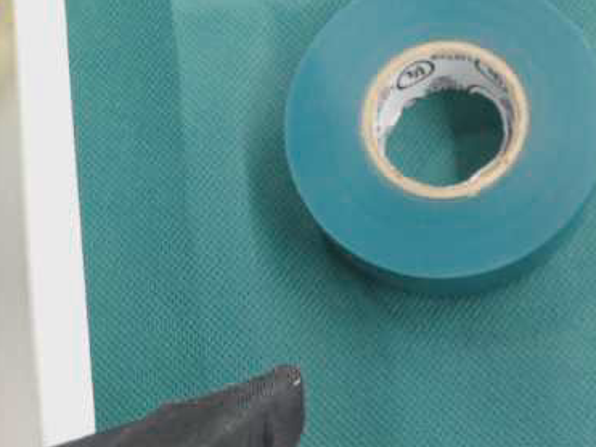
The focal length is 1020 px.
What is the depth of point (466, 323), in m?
0.236
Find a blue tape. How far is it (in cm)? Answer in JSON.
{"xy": [431, 245], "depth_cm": 22.1}
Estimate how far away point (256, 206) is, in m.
0.244
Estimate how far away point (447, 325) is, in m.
0.236
